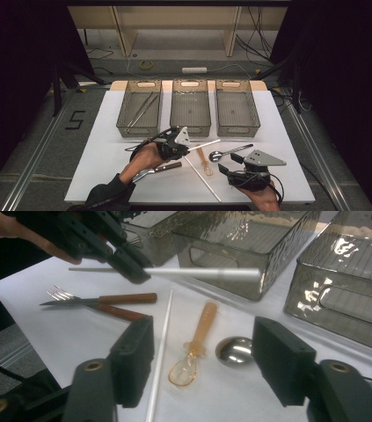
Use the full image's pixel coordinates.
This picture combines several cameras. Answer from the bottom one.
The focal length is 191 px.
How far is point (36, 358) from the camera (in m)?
1.06
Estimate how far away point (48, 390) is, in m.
0.28
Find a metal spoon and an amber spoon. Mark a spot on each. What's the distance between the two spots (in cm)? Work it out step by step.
Metal spoon: pixel (234, 350), depth: about 22.0 cm
Amber spoon: pixel (199, 333), depth: about 23.6 cm
Difference across the image: about 4.3 cm
Depth difference = 23.6 - 22.0 = 1.6 cm
Straight-line distance = sqrt(difference across the image^2 + depth difference^2) = sqrt(4.3^2 + 1.6^2) = 4.6 cm
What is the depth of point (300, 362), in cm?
6.7
